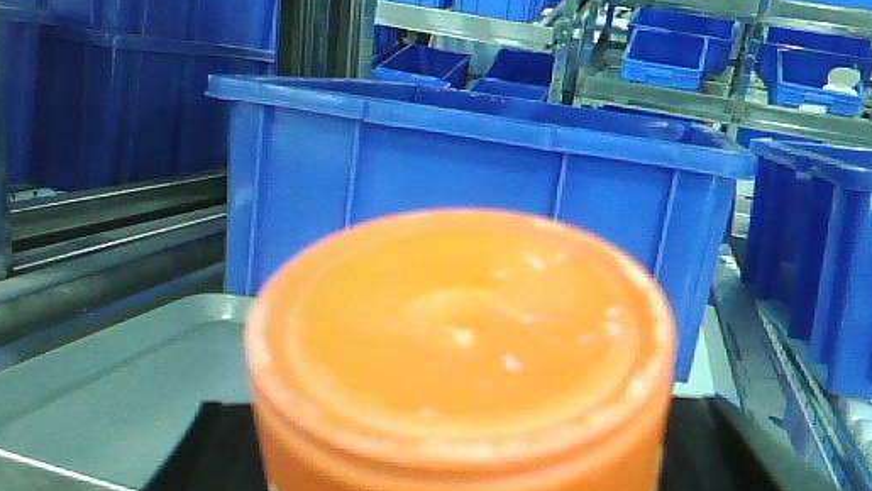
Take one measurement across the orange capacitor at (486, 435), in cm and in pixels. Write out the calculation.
Real size ≈ 4.1 cm
Edge pixels: (258, 435), (664, 435)
Size in the image = 664 − 258 = 406 px
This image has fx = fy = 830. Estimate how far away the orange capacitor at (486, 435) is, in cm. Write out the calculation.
Depth = focal length × real size ÷ size in the image = 830 × 4.1 ÷ 406 = 8.4 cm
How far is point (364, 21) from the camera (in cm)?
103.7
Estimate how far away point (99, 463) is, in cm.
37.9
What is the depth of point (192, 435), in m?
0.10
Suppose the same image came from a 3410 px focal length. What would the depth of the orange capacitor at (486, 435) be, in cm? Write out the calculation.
Depth = focal length × real size ÷ size in the image = 3410 × 4.1 ÷ 406 = 34.4 cm
